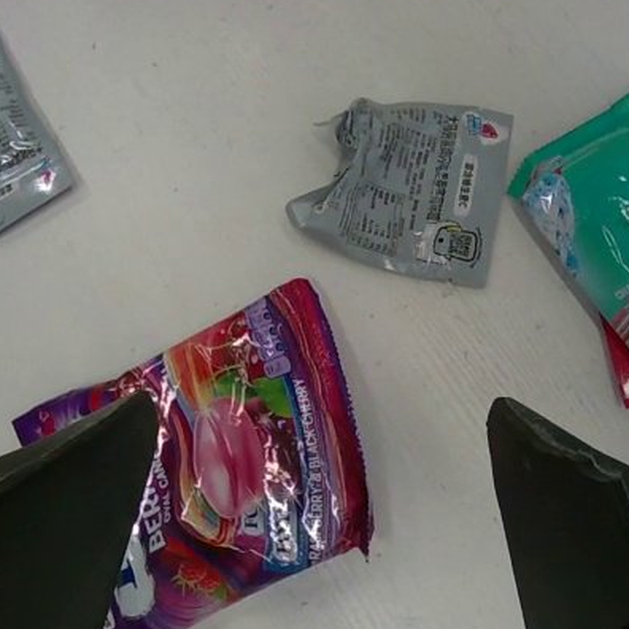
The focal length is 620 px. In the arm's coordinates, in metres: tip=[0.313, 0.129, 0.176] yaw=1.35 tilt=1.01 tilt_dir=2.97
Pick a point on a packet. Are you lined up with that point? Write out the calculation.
Packet: at (256, 488)
Spot straight below the gripper: (356, 416)
Gap right in the picture ≈ -0.043 m
Gap up in the picture ≈ -0.031 m
Picture right, in the arm's axes = (cos(yaw), sin(yaw)) = (cos(1.35), sin(1.35)) = (0.219, 0.976)
Picture up, in the arm's axes = (-sin(yaw), cos(yaw)) = (-0.976, 0.219)
Move = gap right × picture right + gap up × picture up = -0.043 × (0.219, 0.976) + (-0.031) × (-0.976, 0.219) = (0.021, -0.049) m
Goal = tip + move = (0.313, 0.129) + (0.021, -0.049) = (0.334, 0.080) m
Distance to move = √(0.021² + (-0.049)²) = 0.053 m
Lined up (within 0.02 m)? 0.053 ≥ 0.02, so no
